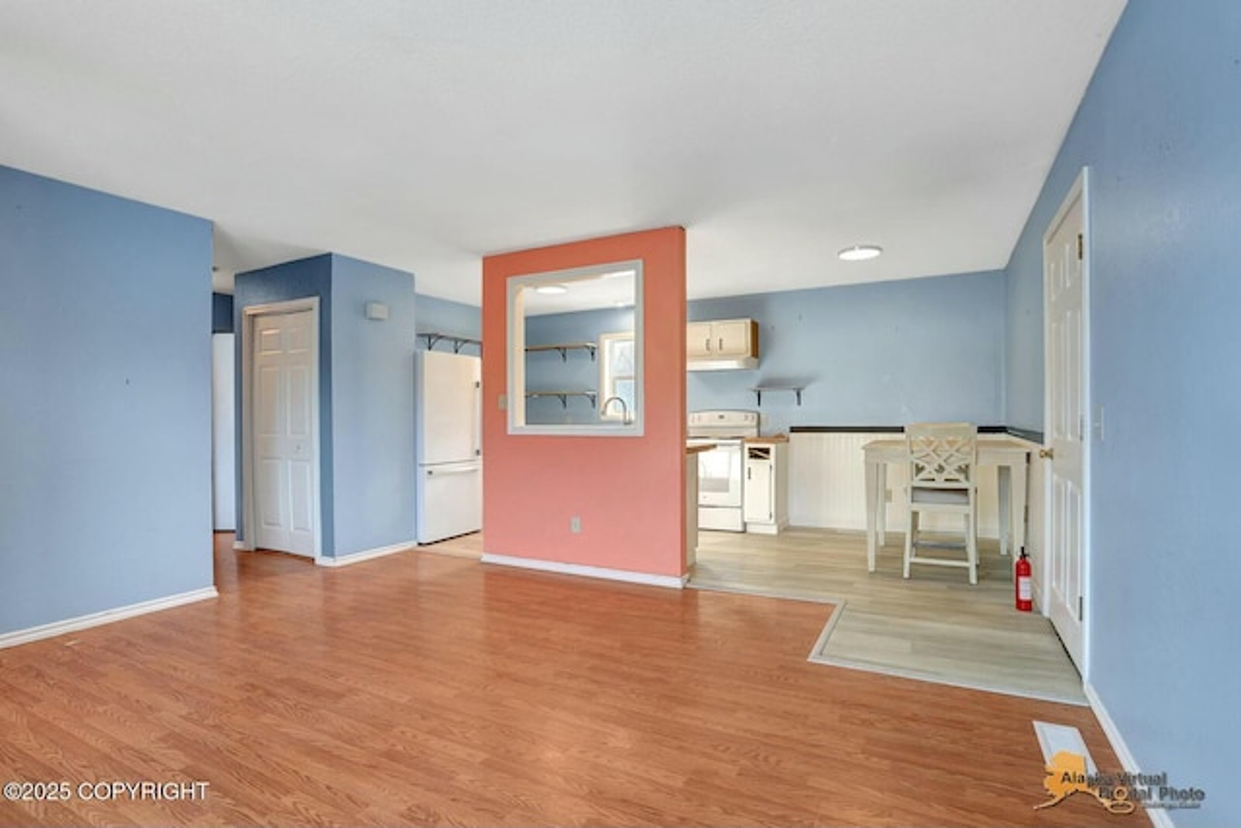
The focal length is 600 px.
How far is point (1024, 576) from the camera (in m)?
3.318
